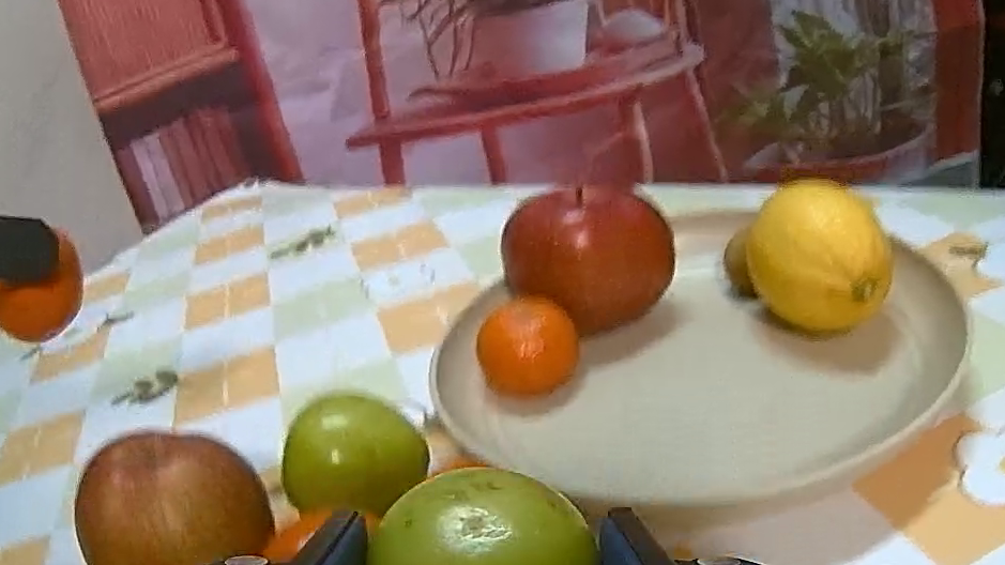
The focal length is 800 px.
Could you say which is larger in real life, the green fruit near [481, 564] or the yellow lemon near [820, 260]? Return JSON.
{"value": "yellow lemon"}
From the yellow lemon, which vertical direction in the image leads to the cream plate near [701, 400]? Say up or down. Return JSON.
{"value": "down"}
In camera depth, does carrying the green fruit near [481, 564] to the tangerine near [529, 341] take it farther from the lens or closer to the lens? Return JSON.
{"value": "farther"}
